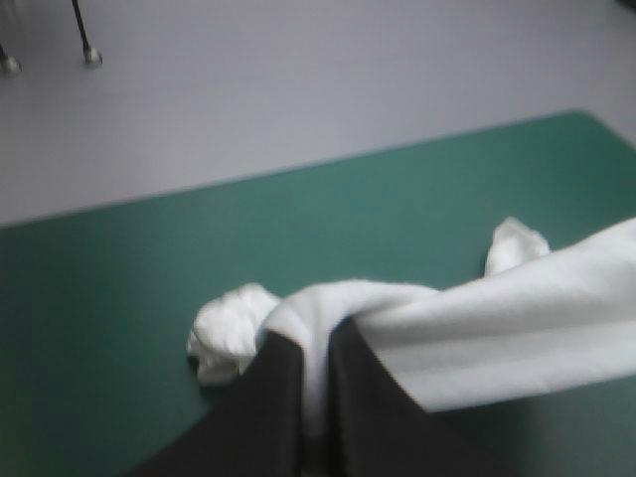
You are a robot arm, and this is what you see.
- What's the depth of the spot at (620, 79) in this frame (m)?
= 2.0
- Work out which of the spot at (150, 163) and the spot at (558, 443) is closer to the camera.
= spot at (558, 443)
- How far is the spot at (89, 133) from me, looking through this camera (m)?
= 1.6
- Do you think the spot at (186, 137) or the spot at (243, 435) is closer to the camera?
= spot at (243, 435)
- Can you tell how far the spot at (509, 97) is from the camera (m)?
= 1.9
